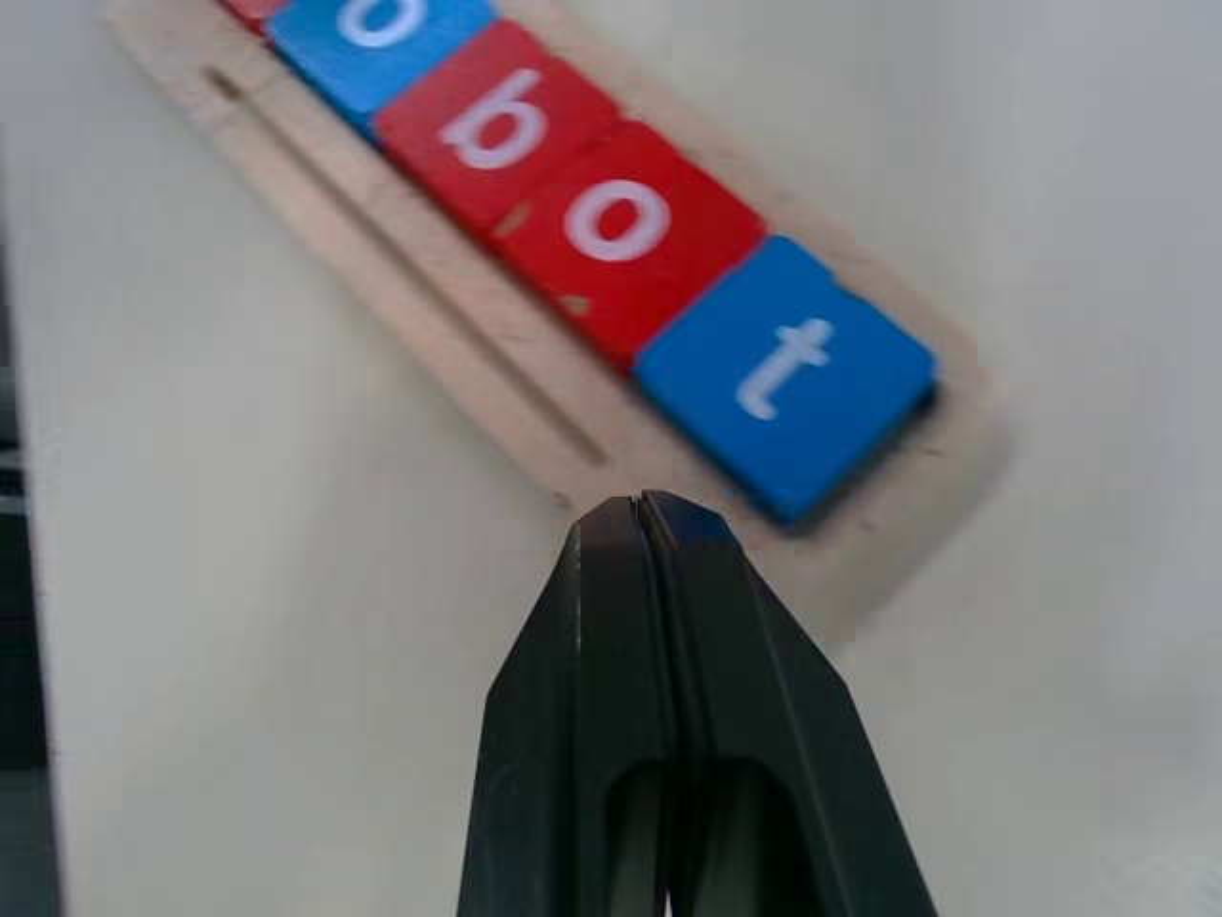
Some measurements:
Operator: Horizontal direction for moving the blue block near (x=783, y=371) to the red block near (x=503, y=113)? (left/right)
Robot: left
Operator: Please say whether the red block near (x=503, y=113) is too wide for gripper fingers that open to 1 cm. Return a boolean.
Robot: true
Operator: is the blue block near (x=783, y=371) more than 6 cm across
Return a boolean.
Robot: false
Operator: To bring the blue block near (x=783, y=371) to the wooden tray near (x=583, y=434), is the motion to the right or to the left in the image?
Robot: left
